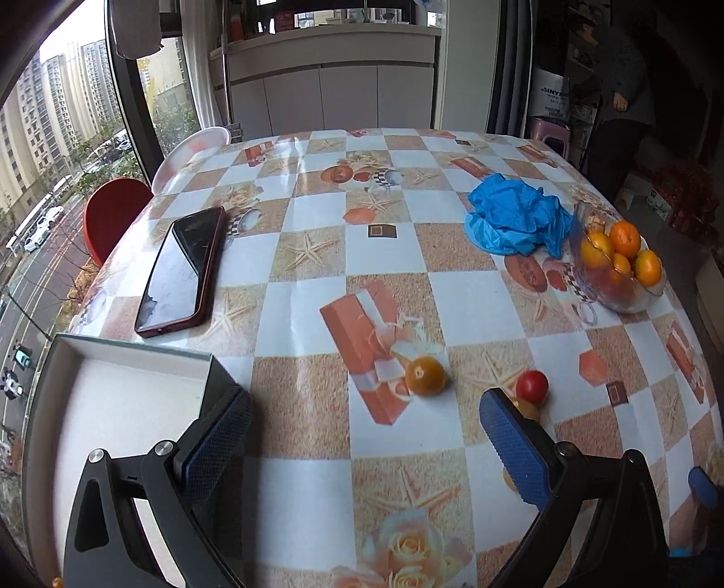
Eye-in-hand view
How far away does pixel 520,311 sit from the point where this was shot? Tell me briefly.
Estimated at 19.2 centimeters.
The crumpled blue plastic bag at 516,217 further away than the small orange tomato at 424,375? (yes/no)
Yes.
what is distance of the phone at 183,271 to the camera
Answer in a sentence.
It's 21.4 centimeters away.
What's the depth to the red tomato at 532,386? Answer in a sentence.
It's roughly 13.9 centimeters from the lens.
What distance is pixel 359,119 from the camera at? Tell me briefly.
About 123.1 centimeters from the camera.
